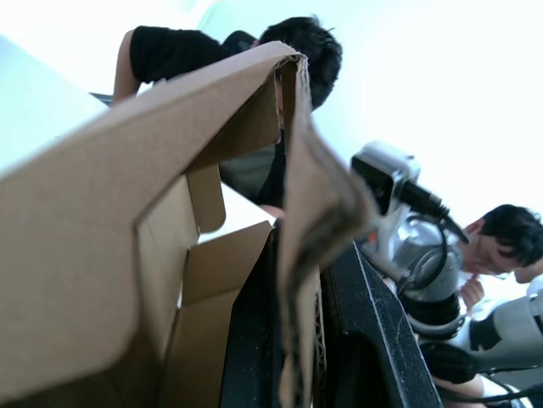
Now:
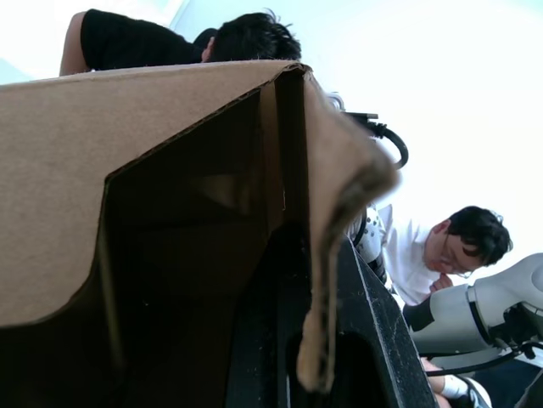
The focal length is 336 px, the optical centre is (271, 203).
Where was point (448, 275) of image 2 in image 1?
[480, 276]
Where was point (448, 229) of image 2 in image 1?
[482, 230]
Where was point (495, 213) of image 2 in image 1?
[531, 211]
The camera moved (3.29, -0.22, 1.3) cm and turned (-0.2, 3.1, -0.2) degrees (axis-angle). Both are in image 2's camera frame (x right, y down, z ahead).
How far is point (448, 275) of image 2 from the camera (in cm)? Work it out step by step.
In image 1: (480, 276)
Lens distortion: small
Corrected for the turn = (480, 276) rotated by (0.2, -3.1, 0.2) degrees = (455, 273)
Shift in x = 455 − 448 = 7 px, too small to triangulate
Depth by eye ≈ 103.5 cm
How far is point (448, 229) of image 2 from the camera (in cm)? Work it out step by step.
In image 1: (482, 230)
Lens distortion: small
Corrected for the turn = (482, 230) rotated by (0.2, -3.1, 0.2) degrees = (457, 229)
Shift in x = 457 − 448 = 9 px, too small to triangulate
Depth by eye ≈ 95.5 cm
